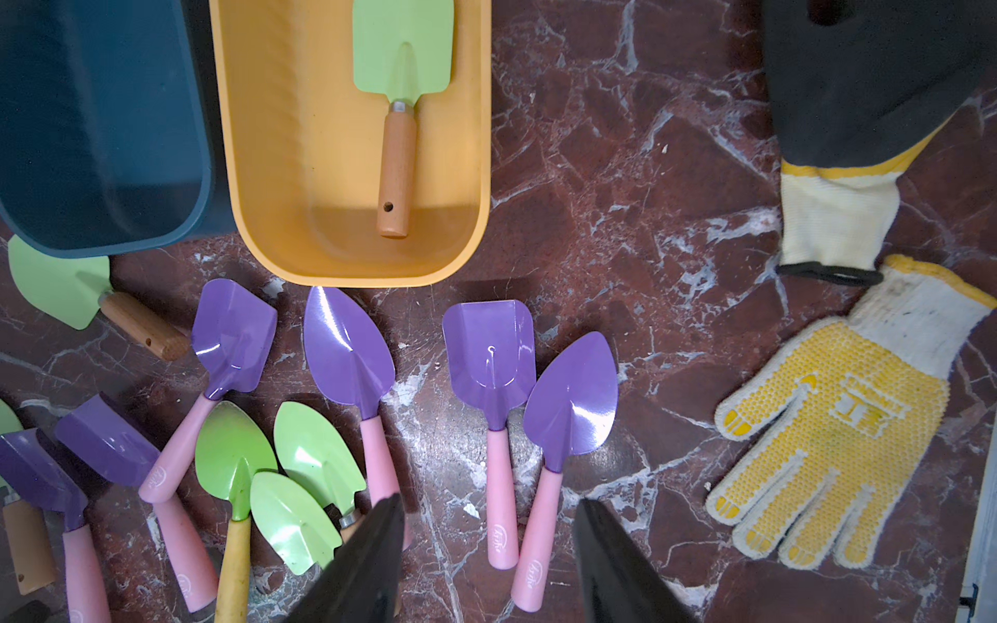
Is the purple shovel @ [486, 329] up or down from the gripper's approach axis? Down
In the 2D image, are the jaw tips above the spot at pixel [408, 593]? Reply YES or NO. YES
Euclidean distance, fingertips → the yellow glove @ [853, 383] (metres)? Roughly 0.314 m
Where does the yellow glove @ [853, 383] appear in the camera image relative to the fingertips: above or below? Above
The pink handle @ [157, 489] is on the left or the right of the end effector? Left
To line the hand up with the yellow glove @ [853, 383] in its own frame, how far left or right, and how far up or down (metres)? Right by 0.268 m, then down by 0.070 m
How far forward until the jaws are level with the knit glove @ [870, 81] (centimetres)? Roughly 19.3 cm
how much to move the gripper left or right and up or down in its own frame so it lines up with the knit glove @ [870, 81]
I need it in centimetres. Right by 23.5 cm, then up by 11.1 cm
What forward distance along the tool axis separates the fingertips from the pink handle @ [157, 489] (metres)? Roughly 0.144 m
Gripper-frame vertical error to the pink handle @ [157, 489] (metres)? Down by 0.176 m
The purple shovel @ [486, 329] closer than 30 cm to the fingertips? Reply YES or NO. YES
